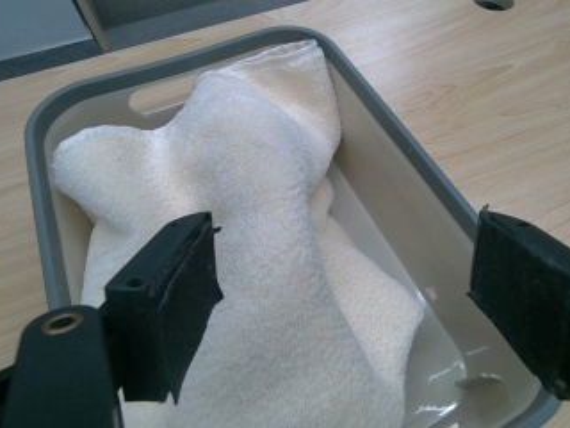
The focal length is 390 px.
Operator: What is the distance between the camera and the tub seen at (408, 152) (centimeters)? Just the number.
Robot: 21.4
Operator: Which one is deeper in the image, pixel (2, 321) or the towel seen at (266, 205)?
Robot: pixel (2, 321)
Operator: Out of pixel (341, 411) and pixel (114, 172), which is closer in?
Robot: pixel (341, 411)
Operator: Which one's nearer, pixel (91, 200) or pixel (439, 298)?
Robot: pixel (91, 200)
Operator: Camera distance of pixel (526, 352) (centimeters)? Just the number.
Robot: 7.7
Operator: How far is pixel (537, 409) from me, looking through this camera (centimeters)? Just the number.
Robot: 14.1
